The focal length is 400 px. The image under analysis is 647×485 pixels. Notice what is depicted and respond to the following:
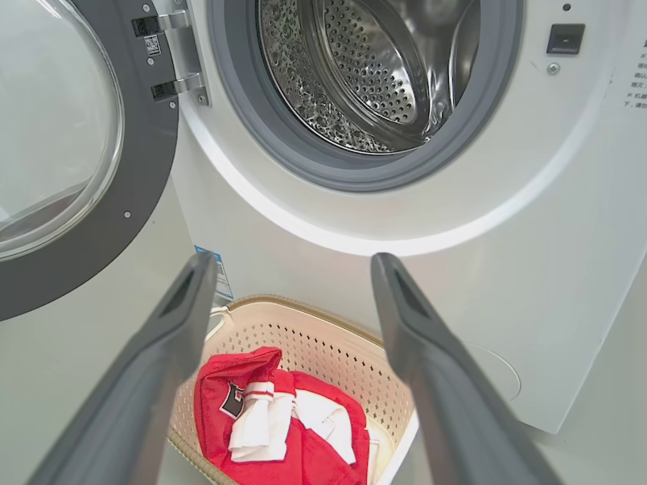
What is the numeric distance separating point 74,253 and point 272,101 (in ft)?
1.010

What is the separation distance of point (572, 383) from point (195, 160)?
0.526 metres

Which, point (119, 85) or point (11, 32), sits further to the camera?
point (119, 85)

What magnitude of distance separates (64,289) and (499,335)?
49.6 cm

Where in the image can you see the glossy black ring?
(142, 181)

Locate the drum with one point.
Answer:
(368, 60)

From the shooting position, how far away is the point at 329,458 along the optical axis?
451mm

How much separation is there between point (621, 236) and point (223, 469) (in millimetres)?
432

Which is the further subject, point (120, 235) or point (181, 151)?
point (181, 151)

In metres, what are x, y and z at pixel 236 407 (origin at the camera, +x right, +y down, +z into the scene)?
(-0.096, 0.182, 0.434)

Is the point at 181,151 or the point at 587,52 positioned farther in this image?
the point at 181,151

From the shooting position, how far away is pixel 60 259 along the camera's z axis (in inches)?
16.28

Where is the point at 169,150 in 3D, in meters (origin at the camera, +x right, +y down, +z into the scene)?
(-0.195, -0.117, 0.478)

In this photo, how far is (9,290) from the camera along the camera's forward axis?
38.4cm

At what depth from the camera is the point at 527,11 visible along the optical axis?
0.306m

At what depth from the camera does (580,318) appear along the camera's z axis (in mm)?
407

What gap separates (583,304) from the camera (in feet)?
1.304

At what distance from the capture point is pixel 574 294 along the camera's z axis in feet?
1.301

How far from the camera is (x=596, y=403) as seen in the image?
1.907 feet
